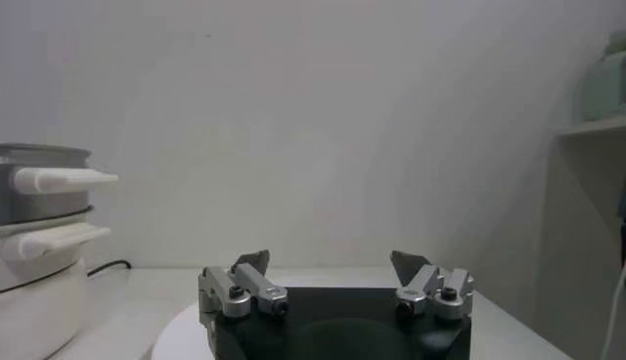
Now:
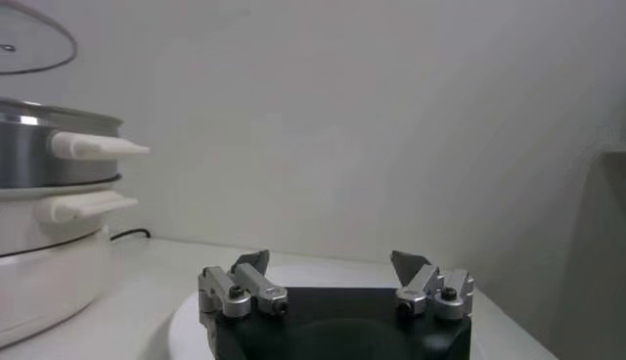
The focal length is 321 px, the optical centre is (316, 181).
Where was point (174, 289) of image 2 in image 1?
[158, 315]
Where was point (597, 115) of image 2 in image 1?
[548, 103]
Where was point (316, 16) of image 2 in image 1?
[276, 33]
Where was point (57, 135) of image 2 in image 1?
[19, 171]
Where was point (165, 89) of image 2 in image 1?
[133, 117]
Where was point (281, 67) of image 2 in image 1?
[246, 85]
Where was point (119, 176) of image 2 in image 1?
[91, 207]
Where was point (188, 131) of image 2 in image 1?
[160, 156]
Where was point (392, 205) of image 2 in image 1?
[369, 208]
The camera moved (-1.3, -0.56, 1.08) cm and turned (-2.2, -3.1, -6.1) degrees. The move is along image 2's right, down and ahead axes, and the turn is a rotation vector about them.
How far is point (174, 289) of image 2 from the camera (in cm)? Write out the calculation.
In image 1: (158, 315)
Lens distortion: small
With the camera's turn undone = (158, 315) rotated by (2.2, 3.1, 6.1) degrees = (169, 282)
Parallax in y = 282 - 289 = -7 px, too small to triangulate
Estimated depth: about 44.4 cm
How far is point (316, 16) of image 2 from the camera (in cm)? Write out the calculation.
In image 1: (276, 33)
Lens distortion: small
With the camera's turn undone = (276, 33) rotated by (2.2, 3.1, 6.1) degrees = (310, 16)
Parallax in x = 310 - 316 = -6 px, too small to triangulate
Estimated depth: about 59.4 cm
